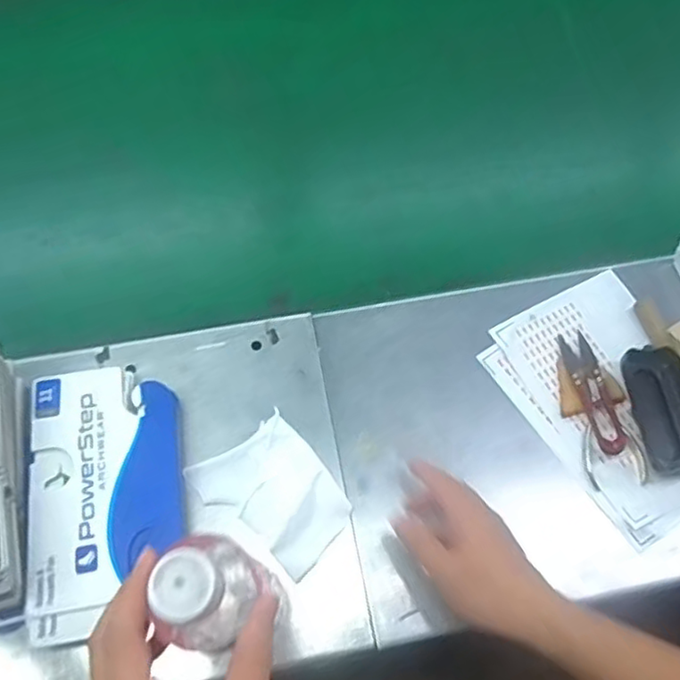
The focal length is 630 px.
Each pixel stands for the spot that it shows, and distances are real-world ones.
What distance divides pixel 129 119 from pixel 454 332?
0.479m

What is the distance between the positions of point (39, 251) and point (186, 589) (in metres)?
0.473

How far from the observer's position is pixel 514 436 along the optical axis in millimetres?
558

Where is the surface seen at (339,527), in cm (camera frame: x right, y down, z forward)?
(0.0, 15.3, 51.6)

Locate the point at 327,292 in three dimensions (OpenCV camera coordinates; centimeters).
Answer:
(-1.2, -4.7, 63.0)

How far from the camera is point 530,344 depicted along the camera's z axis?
59.7cm

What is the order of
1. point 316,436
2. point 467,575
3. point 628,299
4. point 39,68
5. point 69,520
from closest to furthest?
point 467,575 < point 69,520 < point 316,436 < point 628,299 < point 39,68

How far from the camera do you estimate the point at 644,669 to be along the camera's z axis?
1.144 feet

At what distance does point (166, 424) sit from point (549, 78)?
2.063 feet

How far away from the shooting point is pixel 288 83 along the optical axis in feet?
2.553

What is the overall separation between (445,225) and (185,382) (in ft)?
1.060

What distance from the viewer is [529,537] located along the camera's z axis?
1.735 ft

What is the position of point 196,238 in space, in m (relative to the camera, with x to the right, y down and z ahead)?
(-0.148, -0.105, 0.655)

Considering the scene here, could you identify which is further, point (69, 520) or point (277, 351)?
point (277, 351)

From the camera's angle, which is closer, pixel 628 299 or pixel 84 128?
pixel 628 299

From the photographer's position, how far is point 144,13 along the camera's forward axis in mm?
799

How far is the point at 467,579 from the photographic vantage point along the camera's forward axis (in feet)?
1.421

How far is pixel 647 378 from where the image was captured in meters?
0.575

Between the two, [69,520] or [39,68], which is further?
[39,68]

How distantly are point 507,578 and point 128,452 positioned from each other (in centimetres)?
30.6

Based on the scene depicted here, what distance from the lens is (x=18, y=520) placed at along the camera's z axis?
486mm

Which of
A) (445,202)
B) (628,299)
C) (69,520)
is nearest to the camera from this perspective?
(69,520)

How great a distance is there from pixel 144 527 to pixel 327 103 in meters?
0.529
